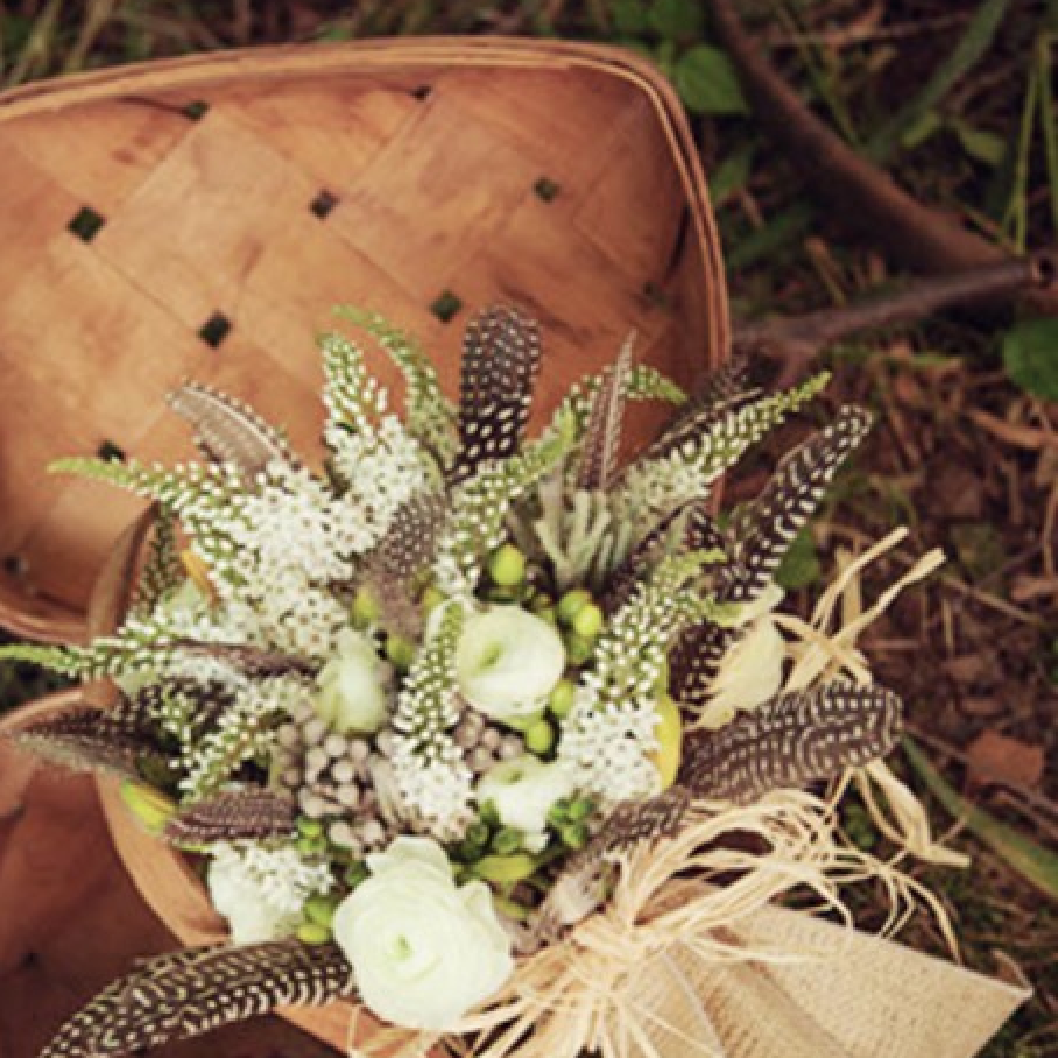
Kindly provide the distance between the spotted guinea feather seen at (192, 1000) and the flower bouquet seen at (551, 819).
roughly 122mm
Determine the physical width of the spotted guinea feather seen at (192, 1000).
Close to 25mm.
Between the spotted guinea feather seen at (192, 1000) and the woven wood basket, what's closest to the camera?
Closer: the spotted guinea feather
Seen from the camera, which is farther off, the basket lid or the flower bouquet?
The basket lid, I'd say.
